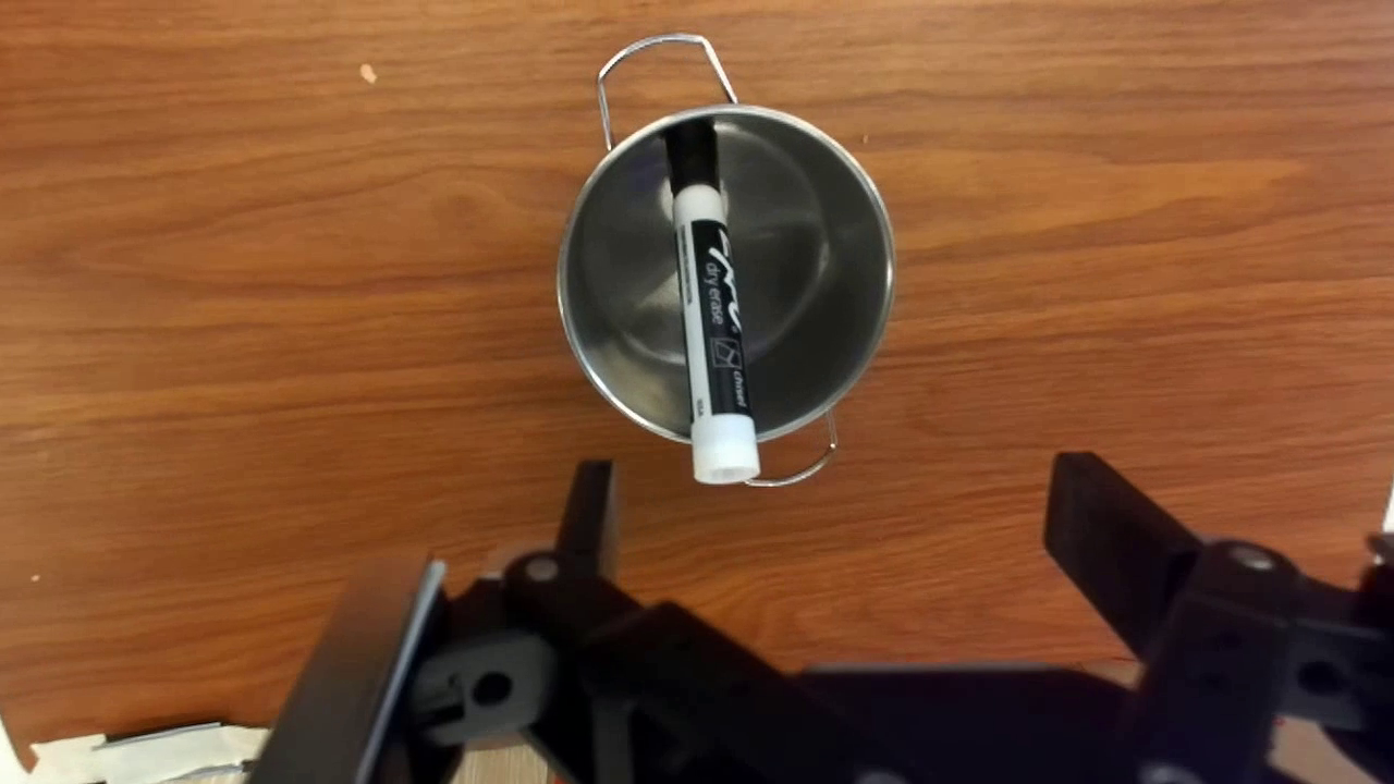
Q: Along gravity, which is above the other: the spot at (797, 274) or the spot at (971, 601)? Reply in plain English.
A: The one that's higher is the spot at (797, 274).
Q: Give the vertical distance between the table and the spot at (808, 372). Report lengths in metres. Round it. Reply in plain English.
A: Measured up from the table, the spot at (808, 372) is at 0.05 m.
